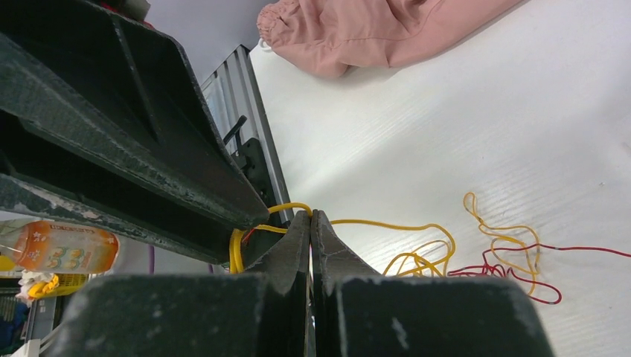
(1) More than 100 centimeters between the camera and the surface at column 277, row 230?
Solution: no
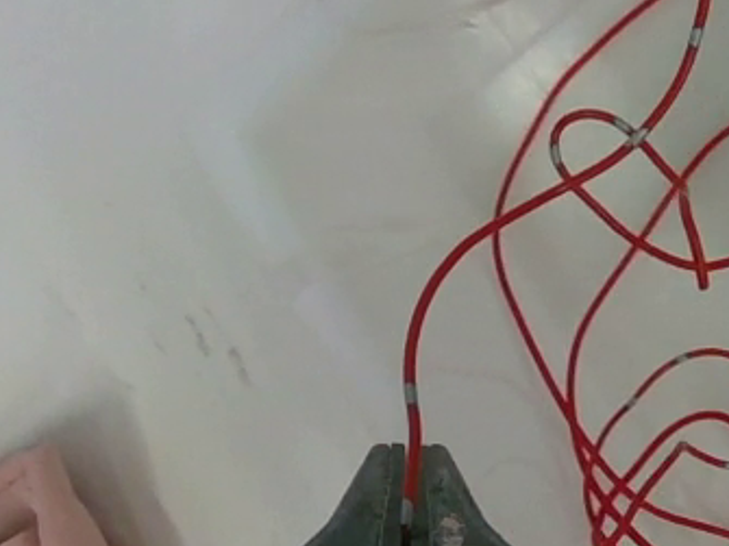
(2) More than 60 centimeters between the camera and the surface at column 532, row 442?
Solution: no
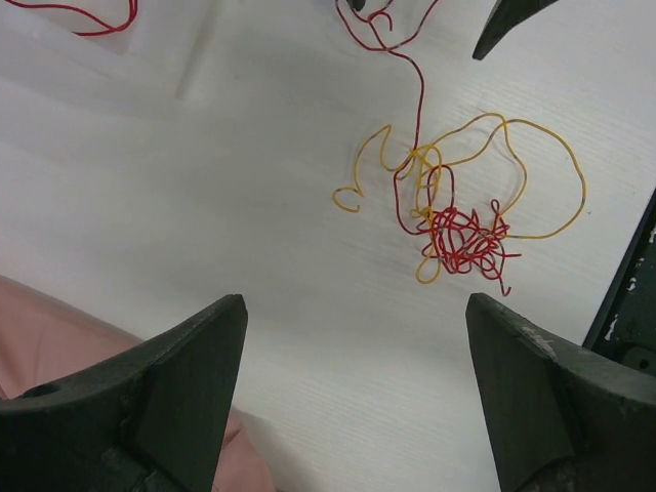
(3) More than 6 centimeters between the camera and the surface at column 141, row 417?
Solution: yes
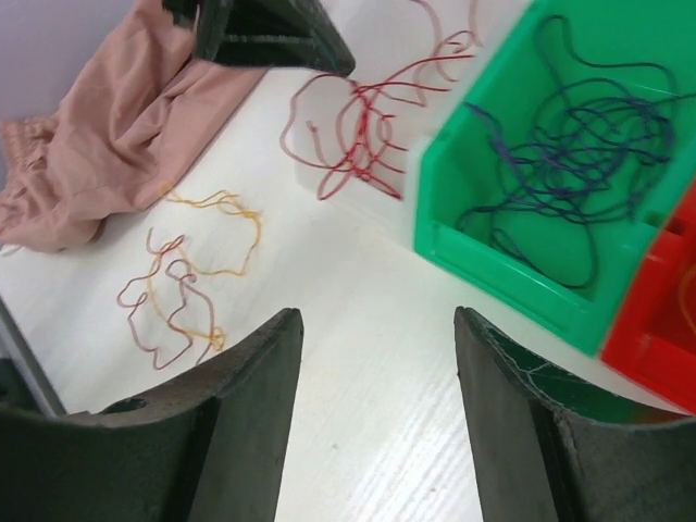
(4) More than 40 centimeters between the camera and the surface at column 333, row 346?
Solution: no
